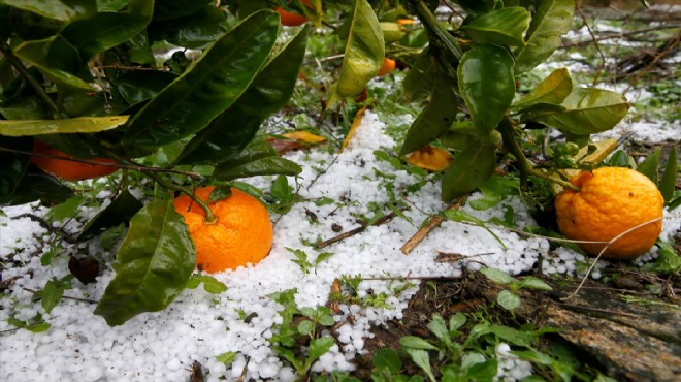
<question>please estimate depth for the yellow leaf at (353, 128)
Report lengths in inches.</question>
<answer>About 26.4 inches from the camera.</answer>
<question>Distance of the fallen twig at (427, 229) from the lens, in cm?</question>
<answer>Around 52.2 centimetres.</answer>
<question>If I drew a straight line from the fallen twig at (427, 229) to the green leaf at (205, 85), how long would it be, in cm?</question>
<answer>Roughly 20.6 centimetres in a straight line.</answer>
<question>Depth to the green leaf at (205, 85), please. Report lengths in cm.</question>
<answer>39.2 centimetres, roughly.</answer>
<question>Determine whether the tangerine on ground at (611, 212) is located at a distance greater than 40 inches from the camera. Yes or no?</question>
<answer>no</answer>
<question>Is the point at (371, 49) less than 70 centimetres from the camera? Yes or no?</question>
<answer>yes</answer>
